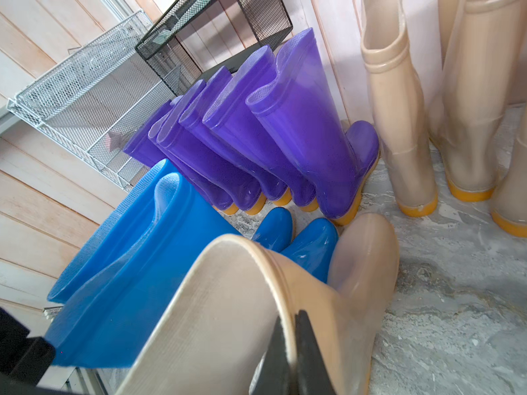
The straight-line distance between the gripper tips and the end purple boot at (292, 104) is 21.8 cm.
The end effector reaches the beige rain boot at (394, 82) with its fingertips after moving 8.6 cm right, 8.5 cm up and 15.4 cm forward.
